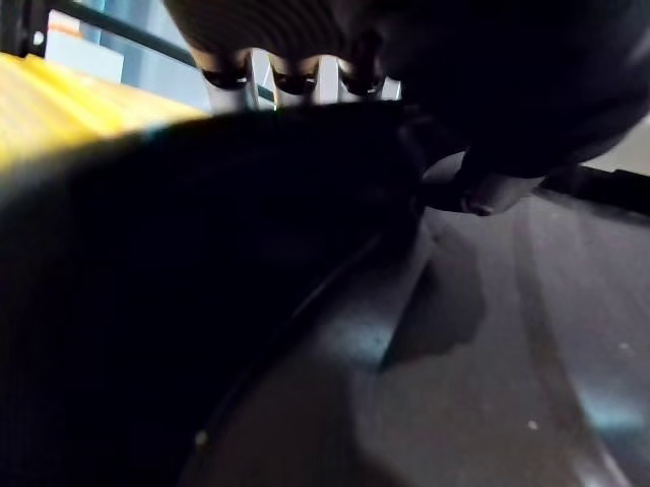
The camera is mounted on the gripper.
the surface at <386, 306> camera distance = 8.7 cm
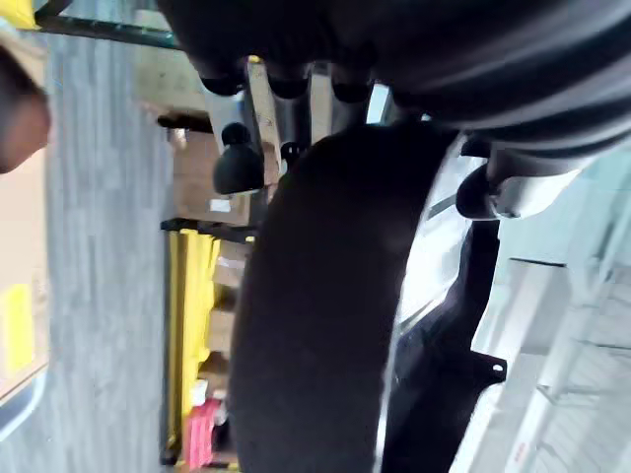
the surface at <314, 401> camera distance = 7.3 cm
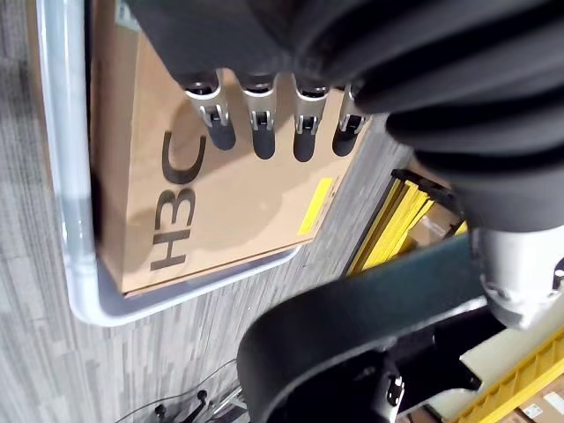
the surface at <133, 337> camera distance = 118.2 cm
